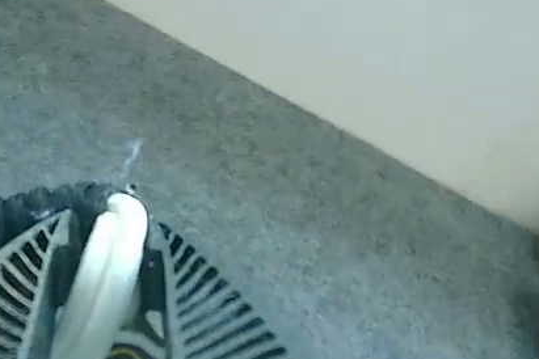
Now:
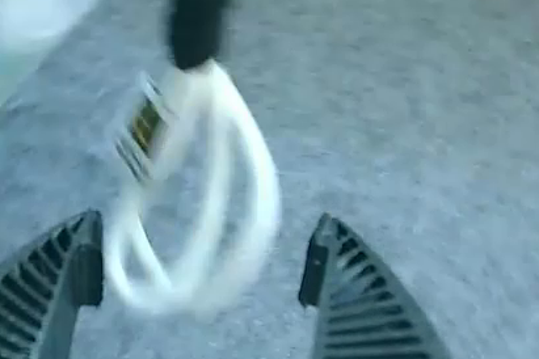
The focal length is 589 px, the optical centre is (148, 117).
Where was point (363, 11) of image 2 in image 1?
hidden
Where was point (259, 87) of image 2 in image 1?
hidden
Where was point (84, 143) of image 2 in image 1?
out of view
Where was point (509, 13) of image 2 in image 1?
[315, 272]
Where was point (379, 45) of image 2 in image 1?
hidden
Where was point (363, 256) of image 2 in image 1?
on the gripper
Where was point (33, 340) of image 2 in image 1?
on the gripper
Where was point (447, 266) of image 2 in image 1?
out of view
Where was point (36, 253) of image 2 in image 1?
on the gripper
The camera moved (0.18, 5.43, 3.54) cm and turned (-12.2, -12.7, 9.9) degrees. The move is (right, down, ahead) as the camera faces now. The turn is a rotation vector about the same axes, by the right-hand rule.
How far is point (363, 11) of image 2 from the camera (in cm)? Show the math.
Match in image 1: hidden, so can't triangulate
Depth ≈ 34.1 cm
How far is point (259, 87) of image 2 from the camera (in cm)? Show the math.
Match in image 1: hidden, so can't triangulate
Depth ≈ 31.5 cm
